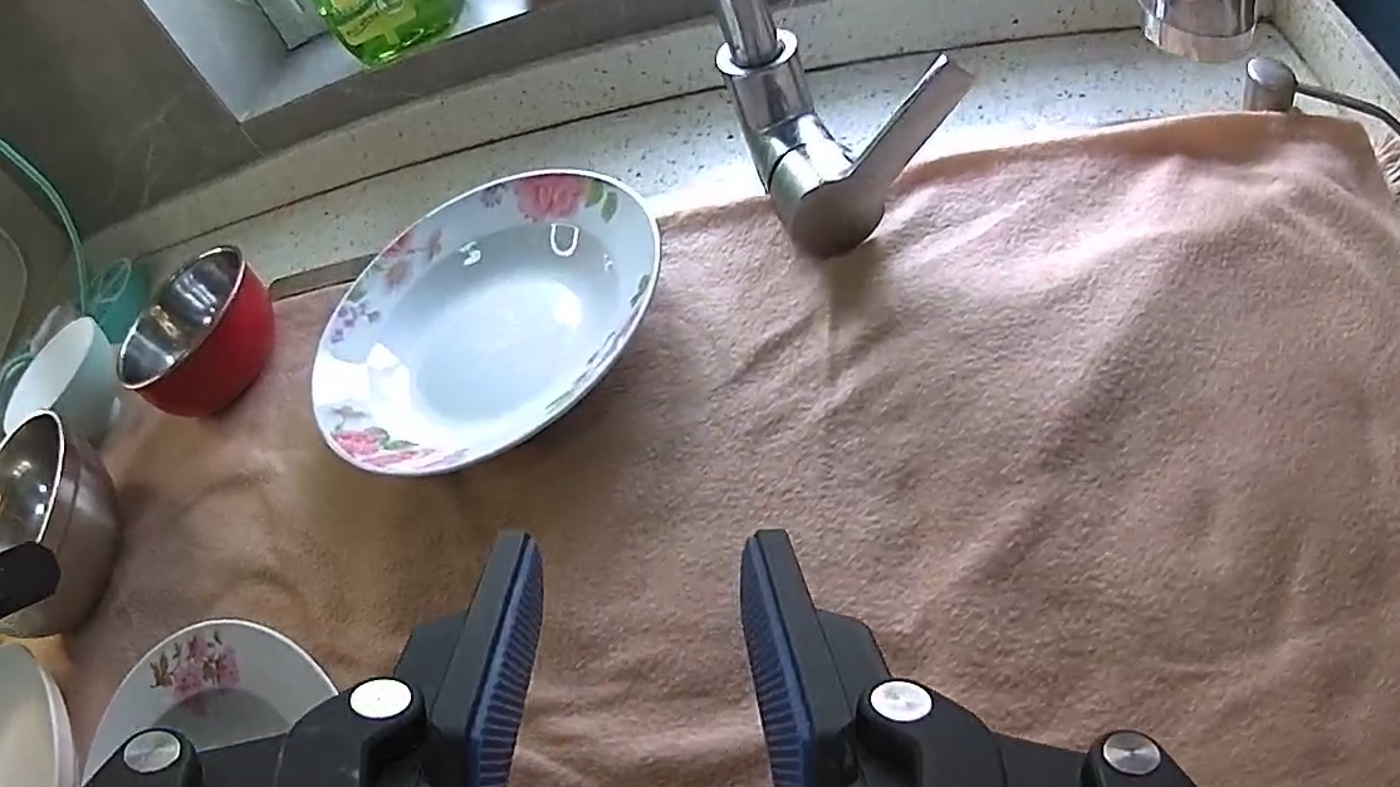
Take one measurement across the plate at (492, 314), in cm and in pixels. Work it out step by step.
True size ≈ 17.7 cm
Edges: (321, 430), (649, 211)
Size in the image = √((649 - 321)² + (430 - 211)²) = 394 px
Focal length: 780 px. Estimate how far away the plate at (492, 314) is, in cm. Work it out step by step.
Distance = focal length · true size / size in the image = 780 · 17.7 / 394 = 35.0 cm
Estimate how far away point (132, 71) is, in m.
0.52
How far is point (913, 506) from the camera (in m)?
0.25
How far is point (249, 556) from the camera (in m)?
0.34
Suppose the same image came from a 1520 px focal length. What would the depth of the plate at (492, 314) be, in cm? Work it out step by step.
Distance = focal length · true size / size in the image = 1520 · 17.7 / 394 = 68.3 cm
